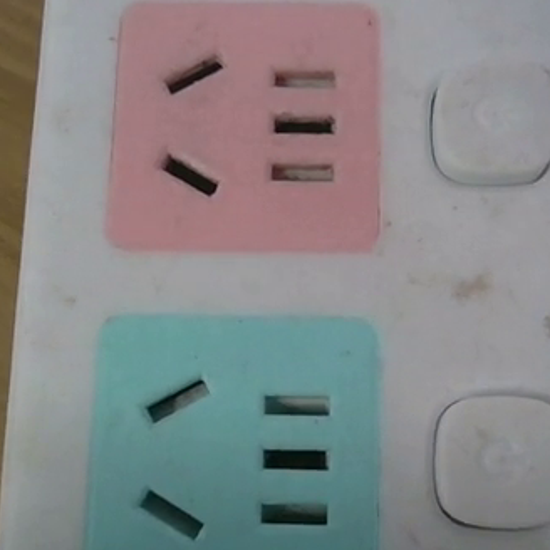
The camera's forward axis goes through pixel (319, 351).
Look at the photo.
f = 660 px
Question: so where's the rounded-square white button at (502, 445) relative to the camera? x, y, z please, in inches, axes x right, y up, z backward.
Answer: (0.8, -0.4, -2.9)

